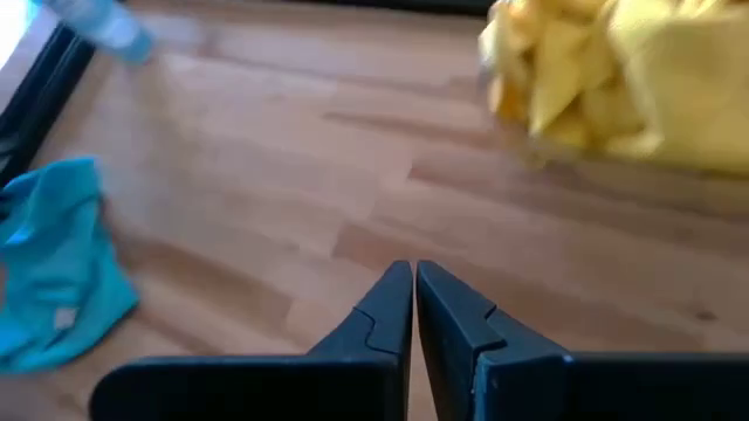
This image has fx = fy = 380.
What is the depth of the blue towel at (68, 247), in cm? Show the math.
True size ≈ 21.4 cm
Edge pixels: (68, 160), (68, 360)
Size in the image = 360 - 160 = 200 px
Depth = focal length * true size / size in the image = 380 * 21.4 / 200 = 40.7 cm
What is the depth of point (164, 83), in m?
0.485
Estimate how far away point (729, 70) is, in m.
0.191
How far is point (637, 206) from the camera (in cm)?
29.4
